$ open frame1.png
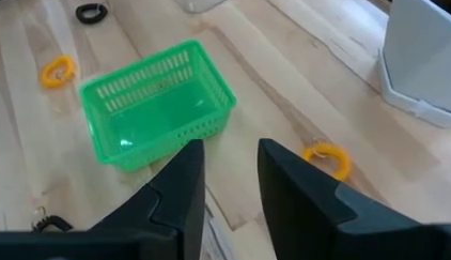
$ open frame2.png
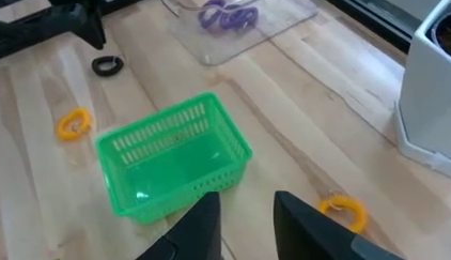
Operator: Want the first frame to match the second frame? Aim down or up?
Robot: up
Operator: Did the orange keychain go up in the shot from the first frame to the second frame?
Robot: no
